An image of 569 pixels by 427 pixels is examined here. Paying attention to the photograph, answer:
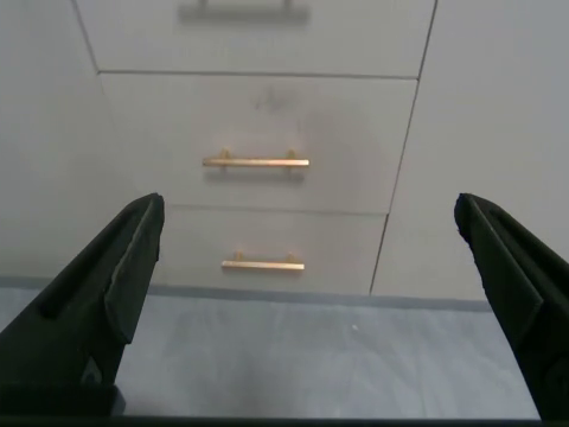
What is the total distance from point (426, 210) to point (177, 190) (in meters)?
0.42

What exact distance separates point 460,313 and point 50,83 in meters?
0.88

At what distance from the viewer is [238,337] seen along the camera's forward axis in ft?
2.75

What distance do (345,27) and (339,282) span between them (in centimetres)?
51.2

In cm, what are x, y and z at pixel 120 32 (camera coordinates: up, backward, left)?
(21.8, -46.4, 19.8)

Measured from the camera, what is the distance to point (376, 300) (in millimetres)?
876

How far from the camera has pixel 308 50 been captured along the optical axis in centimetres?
47.2

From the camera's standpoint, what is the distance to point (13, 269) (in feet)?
2.81

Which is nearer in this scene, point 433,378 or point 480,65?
point 480,65

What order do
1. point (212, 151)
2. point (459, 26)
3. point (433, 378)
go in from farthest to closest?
point (433, 378)
point (212, 151)
point (459, 26)

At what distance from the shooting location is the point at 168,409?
29.22 inches

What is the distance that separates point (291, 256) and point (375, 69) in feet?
1.28

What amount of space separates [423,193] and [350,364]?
0.39 metres

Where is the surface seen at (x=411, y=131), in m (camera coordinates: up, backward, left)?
(0.116, -0.546, -0.179)

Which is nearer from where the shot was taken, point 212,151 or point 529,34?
point 529,34

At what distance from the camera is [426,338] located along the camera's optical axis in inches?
32.18

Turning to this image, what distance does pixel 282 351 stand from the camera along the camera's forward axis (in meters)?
0.81

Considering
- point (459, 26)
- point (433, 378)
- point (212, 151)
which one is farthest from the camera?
point (433, 378)

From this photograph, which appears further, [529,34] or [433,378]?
[433,378]

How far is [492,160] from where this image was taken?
0.58 metres

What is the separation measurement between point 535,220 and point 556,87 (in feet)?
0.83

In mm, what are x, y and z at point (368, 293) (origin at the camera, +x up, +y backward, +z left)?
(-172, -837, -180)

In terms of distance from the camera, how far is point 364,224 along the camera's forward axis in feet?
2.25
